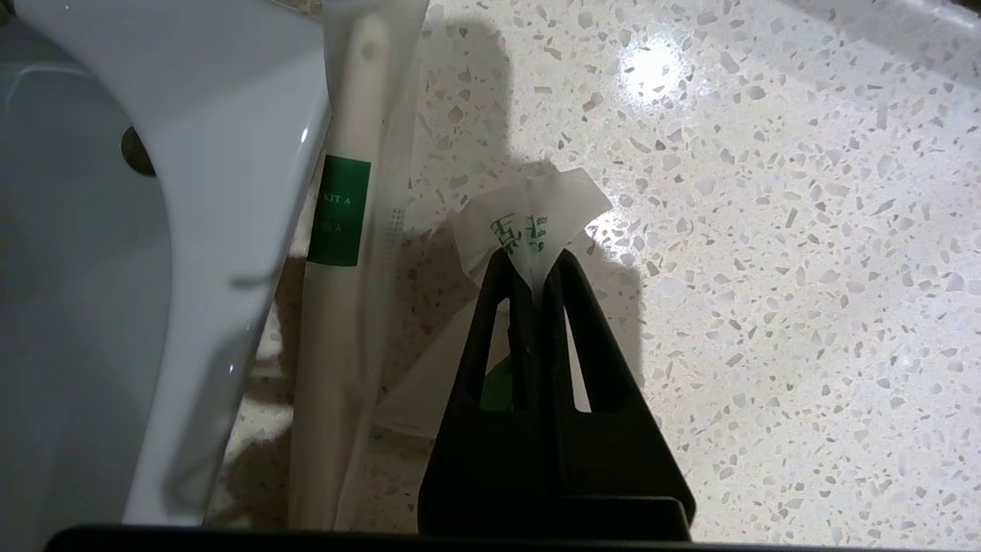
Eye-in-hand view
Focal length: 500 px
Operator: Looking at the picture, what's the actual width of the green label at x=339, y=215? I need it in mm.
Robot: 12 millimetres
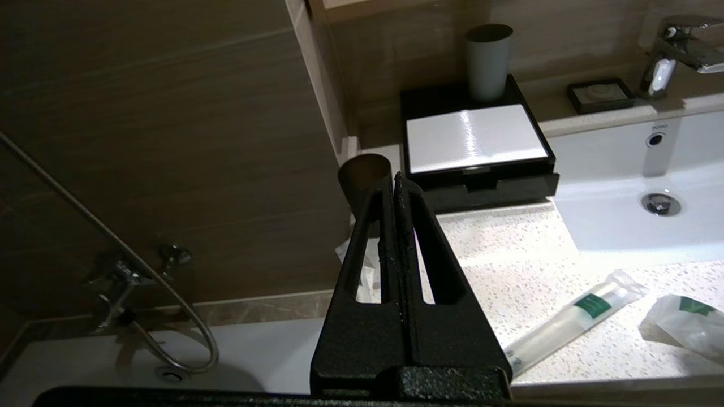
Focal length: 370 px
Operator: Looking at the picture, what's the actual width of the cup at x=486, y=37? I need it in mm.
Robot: 66 millimetres
